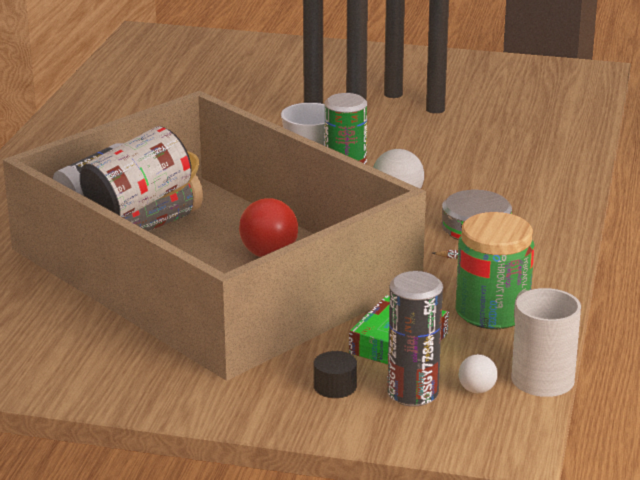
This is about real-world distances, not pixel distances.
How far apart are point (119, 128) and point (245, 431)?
527 mm

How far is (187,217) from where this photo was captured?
202.1 centimetres

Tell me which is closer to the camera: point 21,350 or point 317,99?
point 21,350

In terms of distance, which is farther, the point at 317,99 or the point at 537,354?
the point at 317,99

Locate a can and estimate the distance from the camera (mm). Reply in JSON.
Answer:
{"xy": [414, 338], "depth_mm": 1613}

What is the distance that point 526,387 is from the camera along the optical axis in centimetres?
167.5

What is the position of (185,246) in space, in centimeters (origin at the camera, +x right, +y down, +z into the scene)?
(-16.3, 0.8, 195.4)

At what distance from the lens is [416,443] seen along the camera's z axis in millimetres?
1599

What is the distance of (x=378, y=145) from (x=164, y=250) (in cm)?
58.4

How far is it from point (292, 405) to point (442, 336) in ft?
0.676

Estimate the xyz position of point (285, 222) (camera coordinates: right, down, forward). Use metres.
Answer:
(-0.040, -0.020, 1.891)

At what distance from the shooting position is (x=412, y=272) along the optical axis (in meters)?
1.630

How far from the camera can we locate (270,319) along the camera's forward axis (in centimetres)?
171.4

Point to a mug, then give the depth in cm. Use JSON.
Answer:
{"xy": [545, 341], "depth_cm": 164.1}

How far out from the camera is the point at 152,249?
1.721 metres

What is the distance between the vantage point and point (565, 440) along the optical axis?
161.3cm

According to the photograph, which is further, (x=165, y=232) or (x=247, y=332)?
(x=165, y=232)

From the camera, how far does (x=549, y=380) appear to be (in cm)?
166.2

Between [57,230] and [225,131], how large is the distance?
291 millimetres
